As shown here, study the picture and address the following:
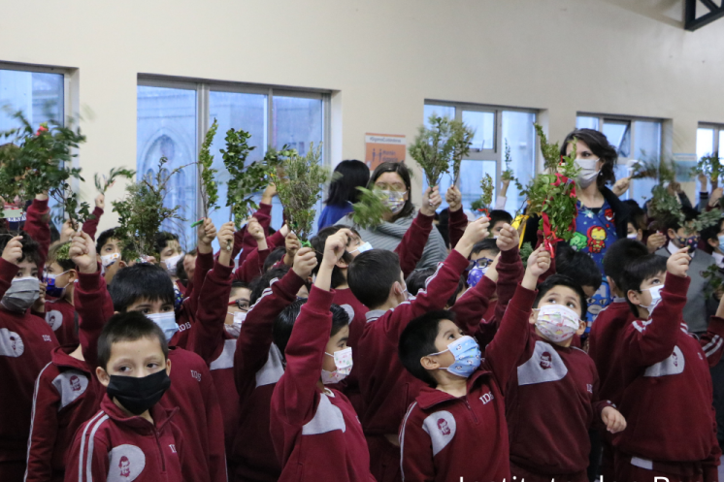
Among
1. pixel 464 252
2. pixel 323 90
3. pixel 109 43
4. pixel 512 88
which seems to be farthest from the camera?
pixel 512 88

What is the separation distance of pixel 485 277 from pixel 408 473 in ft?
2.41

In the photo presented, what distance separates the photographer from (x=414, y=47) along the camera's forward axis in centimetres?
749

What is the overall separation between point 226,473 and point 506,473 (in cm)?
94

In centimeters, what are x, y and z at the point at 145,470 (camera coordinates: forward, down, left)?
(214, 64, 60)

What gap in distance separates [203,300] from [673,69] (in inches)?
347

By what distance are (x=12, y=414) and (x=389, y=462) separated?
1.40 m

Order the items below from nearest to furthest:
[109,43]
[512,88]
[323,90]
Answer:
[109,43] < [323,90] < [512,88]

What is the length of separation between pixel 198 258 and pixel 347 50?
14.9 feet

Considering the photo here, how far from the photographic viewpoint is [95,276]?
8.23 feet

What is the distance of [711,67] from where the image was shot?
1029cm

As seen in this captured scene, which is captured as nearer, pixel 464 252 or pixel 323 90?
pixel 464 252

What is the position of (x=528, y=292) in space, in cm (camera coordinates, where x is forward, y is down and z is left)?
(245, 16, -53)

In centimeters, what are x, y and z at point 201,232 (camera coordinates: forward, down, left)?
(283, -3, 59)

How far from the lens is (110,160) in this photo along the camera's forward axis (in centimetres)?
584

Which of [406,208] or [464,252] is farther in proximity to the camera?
[406,208]

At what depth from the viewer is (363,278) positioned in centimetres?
288

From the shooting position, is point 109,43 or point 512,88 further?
point 512,88

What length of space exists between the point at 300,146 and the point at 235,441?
179 inches

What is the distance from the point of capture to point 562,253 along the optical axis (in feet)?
11.4

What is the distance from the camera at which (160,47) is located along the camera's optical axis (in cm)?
600

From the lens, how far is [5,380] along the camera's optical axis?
2825 millimetres

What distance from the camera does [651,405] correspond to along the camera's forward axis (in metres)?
3.06
